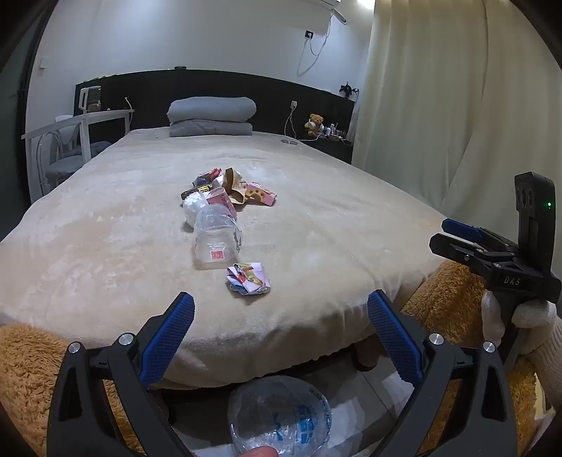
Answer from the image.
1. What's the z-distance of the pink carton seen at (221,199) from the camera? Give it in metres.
It's roughly 0.353 metres from the lens.
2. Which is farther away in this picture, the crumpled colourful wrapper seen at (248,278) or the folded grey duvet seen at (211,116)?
The folded grey duvet is further away.
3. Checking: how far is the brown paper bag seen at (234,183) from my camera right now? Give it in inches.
About 16.6 inches.
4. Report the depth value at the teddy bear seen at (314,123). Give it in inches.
I'd estimate 81.1 inches.
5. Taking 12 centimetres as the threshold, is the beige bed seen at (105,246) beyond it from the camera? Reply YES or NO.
YES.
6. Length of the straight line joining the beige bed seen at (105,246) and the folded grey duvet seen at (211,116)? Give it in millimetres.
I get 1431 millimetres.
